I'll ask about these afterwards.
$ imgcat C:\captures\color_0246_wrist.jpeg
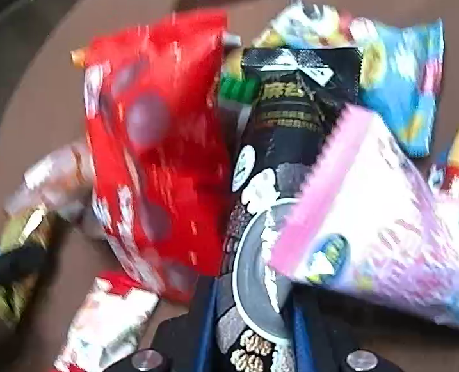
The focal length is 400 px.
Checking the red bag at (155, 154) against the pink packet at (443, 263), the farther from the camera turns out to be the red bag.
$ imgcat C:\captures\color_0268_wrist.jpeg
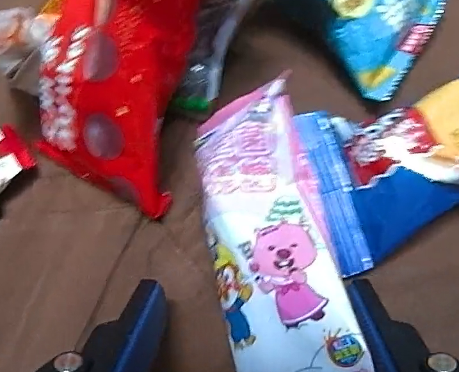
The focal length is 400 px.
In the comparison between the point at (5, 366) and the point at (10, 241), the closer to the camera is the point at (5, 366).
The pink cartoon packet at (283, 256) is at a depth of ten centimetres.
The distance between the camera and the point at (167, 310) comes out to thirteen centimetres.
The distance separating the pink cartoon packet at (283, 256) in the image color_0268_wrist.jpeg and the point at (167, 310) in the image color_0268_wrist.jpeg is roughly five centimetres.
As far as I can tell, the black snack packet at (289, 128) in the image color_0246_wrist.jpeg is twelve centimetres from the camera.
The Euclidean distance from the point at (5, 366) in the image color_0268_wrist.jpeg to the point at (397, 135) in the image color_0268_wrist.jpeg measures seventeen centimetres.
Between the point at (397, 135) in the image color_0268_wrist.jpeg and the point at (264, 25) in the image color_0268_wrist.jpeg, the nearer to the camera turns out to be the point at (397, 135) in the image color_0268_wrist.jpeg.
